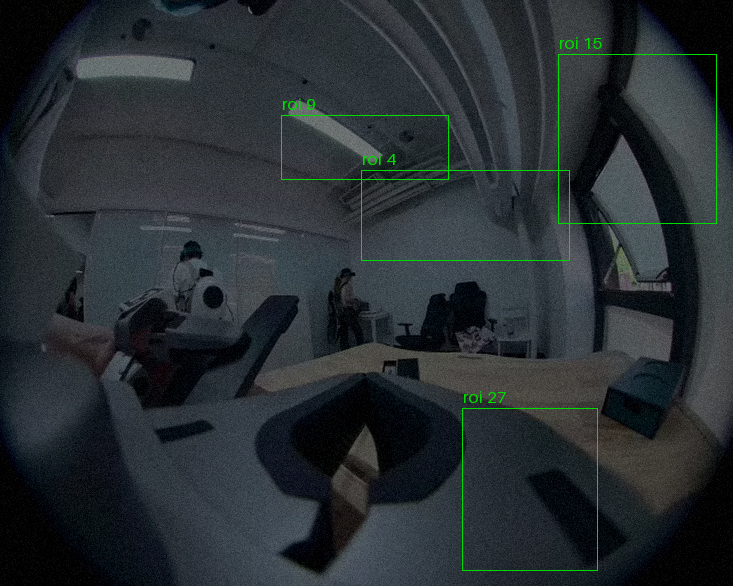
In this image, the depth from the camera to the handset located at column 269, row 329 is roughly 0.17 meters.
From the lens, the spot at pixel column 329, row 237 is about 3.53 meters away.
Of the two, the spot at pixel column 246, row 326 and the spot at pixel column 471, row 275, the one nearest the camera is the spot at pixel column 246, row 326.
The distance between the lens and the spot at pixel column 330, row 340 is 2.96 meters.
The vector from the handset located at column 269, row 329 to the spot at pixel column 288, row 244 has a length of 3.13 meters.
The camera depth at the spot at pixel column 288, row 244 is 2.89 meters.
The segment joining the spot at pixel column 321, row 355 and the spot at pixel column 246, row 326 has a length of 3.25 meters.
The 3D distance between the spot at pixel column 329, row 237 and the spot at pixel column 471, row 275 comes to 2.76 meters.
